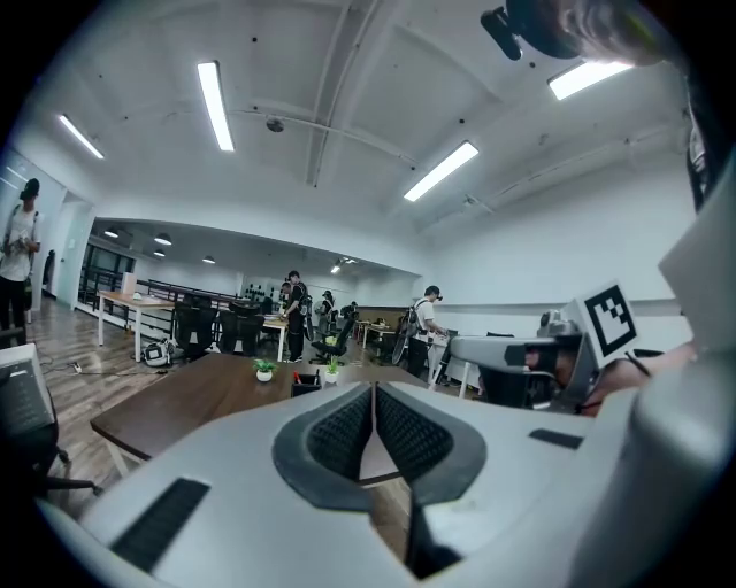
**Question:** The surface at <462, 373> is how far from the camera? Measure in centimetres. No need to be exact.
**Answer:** 283 cm or so.

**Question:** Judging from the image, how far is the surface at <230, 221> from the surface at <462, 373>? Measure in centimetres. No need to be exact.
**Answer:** Just about 511 cm.

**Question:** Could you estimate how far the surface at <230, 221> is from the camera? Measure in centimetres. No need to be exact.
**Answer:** It's 250 cm away.

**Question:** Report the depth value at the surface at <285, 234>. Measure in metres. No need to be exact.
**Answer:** That's 2.88 m.

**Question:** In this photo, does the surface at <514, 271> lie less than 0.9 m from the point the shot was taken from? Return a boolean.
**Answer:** False

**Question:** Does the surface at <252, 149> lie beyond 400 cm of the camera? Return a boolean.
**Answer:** False

